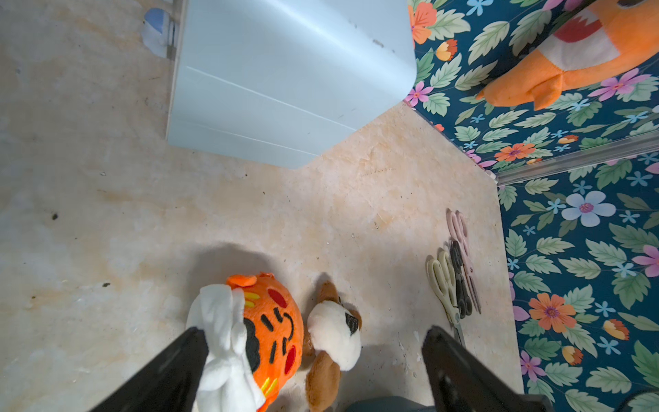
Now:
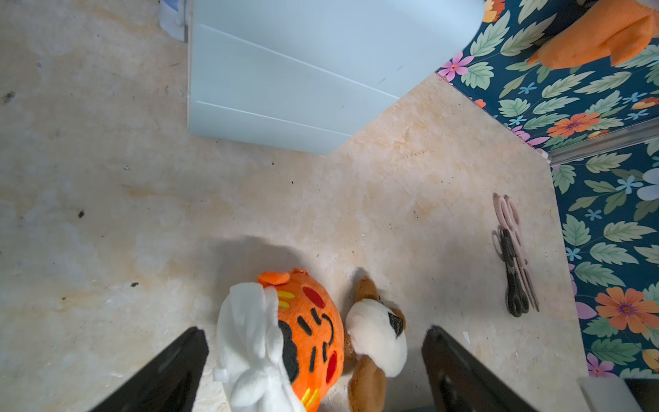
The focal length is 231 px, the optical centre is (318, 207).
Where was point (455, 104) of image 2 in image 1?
[416, 127]
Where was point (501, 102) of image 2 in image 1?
[457, 128]
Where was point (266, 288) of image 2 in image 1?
[234, 290]
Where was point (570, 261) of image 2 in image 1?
[511, 270]
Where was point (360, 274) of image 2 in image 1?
[323, 279]
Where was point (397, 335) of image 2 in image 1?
[352, 333]
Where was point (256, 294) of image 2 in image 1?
[225, 294]
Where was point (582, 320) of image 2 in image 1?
[517, 322]
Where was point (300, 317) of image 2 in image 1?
[263, 315]
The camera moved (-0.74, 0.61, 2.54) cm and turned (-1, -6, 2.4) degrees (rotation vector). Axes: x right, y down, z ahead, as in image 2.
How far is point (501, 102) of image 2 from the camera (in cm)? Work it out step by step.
Same point in image 1: (457, 128)
Lens distortion: small
Corrected for the turn = (457, 128) rotated by (1, 6, -2.4) degrees = (489, 111)
Parallax in x = 489 - 501 = -12 px
Pixels from centre = 489 - 318 = 171 px
Depth = (focal length × move right - pixels from centre × move ahead) / parallax = (231 × (-0.74) - 171 × 2.54) / (-12) = (-170.94 - 434.34) / (-12) = -605.28 / (-12) = 50.4 cm
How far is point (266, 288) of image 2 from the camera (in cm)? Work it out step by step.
Same point in image 1: (234, 290)
Lens distortion: small
Corrected for the turn = (234, 290) rotated by (1, 6, -2.4) degrees = (264, 286)
Parallax in x = 264 - 266 = -2 px, too small to triangulate
Depth by eye ≈ 16.3 cm
